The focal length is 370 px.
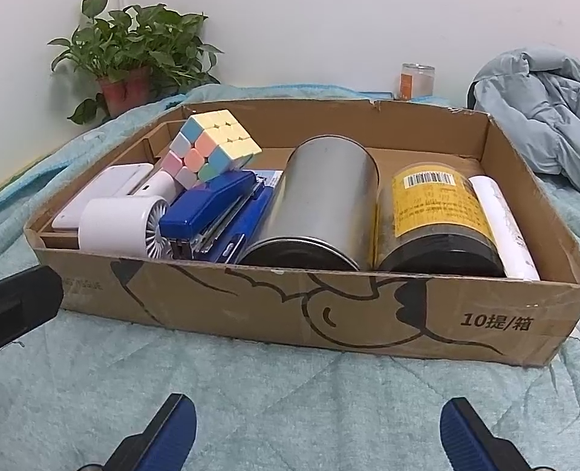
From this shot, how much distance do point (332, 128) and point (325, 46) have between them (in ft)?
1.929

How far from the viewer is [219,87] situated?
3.291 ft

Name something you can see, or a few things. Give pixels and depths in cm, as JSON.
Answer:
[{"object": "blue stapler", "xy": [211, 210], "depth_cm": 26.2}, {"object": "white fan", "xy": [121, 225], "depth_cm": 26.0}, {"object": "white tube", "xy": [505, 225], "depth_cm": 26.5}, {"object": "yellow-labelled jar", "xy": [438, 216], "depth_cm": 21.5}, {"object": "metal tin", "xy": [320, 201], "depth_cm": 24.2}, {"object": "pastel cube", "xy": [213, 144], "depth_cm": 32.6}]

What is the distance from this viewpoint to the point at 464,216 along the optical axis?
21.4cm

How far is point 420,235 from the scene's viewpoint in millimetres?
209

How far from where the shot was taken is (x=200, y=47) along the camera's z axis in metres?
1.032

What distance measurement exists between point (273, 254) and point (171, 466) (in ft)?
0.494

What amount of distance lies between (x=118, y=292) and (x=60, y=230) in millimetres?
118

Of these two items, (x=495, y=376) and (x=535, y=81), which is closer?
(x=495, y=376)

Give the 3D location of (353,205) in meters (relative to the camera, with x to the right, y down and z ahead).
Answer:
(0.042, -0.021, 0.250)

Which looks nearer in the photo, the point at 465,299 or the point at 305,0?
the point at 465,299

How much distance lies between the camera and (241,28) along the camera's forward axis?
1.013 metres

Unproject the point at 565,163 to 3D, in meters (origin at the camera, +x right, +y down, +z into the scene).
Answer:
(0.416, -0.131, 0.456)

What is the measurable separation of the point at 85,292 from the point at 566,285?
1.173 ft

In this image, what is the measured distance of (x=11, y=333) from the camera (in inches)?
4.34

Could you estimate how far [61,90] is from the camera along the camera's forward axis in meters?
0.910

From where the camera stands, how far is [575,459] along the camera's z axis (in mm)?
152
